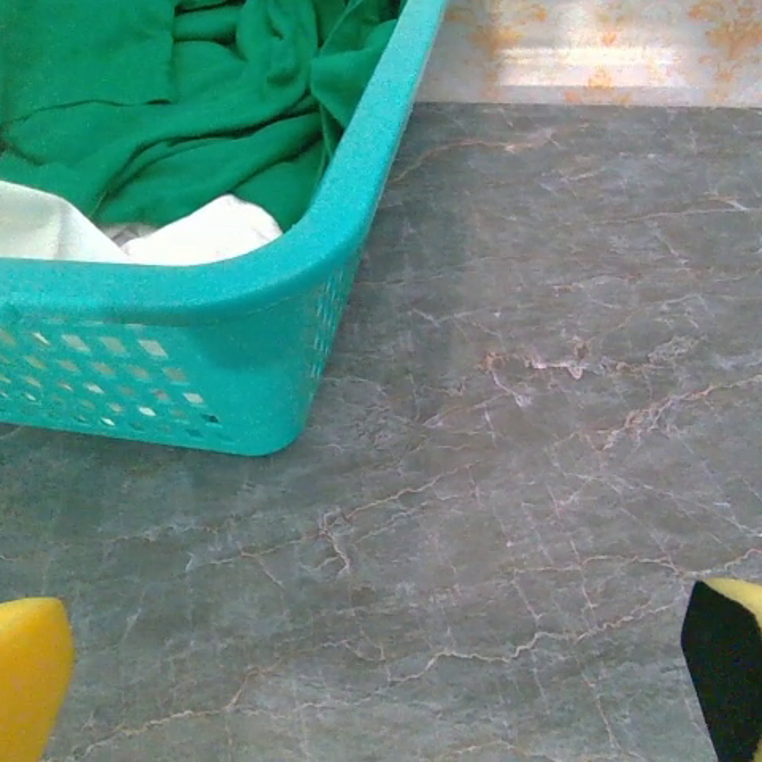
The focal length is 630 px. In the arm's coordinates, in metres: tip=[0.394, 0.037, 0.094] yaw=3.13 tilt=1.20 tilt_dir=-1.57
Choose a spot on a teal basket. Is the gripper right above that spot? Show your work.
Teal basket: at (203, 357)
Where the gripper would land: (393, 749)
Error right in the image: about -0.042 m
Error up in the image: about 0.069 m
Image right, in the arm's axes = (cos(yaw), sin(yaw)) = (cos(3.13), sin(3.13)) = (-1.000, 0.012)
Image up, in the arm's axes = (-sin(yaw), cos(yaw)) = (-0.012, -1.000)
Move = error right * image right + error up * image up = -0.042 * (-1.000, 0.012) + 0.069 * (-0.012, -1.000) = (0.041, -0.070) m
Goal = tip + move = (0.394, 0.037) + (0.041, -0.070) = (0.435, -0.033) m
Length of the move = sqrt(0.041^2 + (-0.070)^2) = 0.081 m
Lined up (within 0.02 m)? 0.081 >= 0.02, so no
